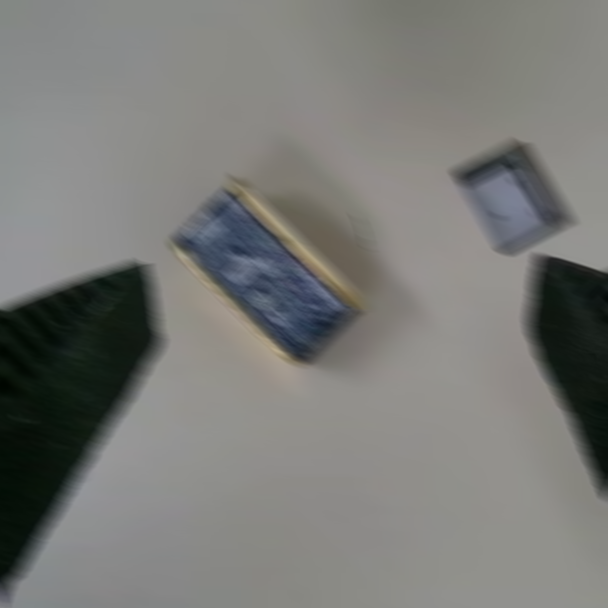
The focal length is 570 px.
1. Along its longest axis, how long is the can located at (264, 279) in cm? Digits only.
9.1
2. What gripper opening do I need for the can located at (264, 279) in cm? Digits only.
4.9
